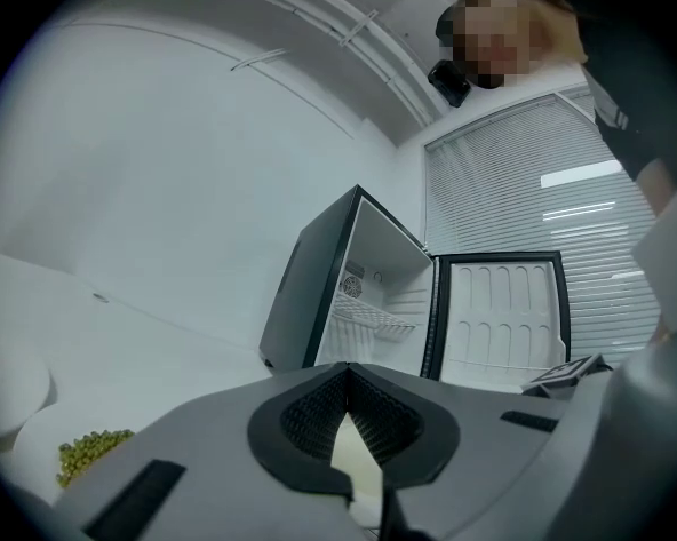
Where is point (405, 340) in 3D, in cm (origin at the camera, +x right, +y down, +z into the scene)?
(22.6, 23.7, 53.5)

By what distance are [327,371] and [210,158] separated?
84.5 centimetres

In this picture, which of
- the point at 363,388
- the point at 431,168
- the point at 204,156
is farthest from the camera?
the point at 431,168

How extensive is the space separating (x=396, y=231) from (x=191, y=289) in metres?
0.67

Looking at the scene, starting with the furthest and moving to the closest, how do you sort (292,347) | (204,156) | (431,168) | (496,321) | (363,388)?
(431,168), (204,156), (496,321), (292,347), (363,388)

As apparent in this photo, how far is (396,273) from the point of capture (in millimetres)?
675

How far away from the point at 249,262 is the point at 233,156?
18.56 inches

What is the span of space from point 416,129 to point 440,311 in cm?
177.4

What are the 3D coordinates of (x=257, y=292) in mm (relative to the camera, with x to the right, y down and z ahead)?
(-288, 76, 583)

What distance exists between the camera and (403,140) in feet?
4.65

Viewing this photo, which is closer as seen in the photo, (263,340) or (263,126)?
(263,340)

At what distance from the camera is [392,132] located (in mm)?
1471

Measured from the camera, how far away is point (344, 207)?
1.315ft

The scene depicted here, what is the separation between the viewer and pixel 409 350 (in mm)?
504

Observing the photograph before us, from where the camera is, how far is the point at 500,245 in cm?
52.5

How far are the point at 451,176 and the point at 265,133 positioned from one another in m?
1.05

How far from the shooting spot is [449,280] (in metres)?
0.50

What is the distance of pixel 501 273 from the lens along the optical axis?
16.27 inches

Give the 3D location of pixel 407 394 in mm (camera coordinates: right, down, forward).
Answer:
(30, 54, 62)

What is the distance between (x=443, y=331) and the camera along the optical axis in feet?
1.48

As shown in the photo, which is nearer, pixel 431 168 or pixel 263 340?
pixel 263 340

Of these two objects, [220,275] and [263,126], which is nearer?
[220,275]

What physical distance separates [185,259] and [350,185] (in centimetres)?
87.6
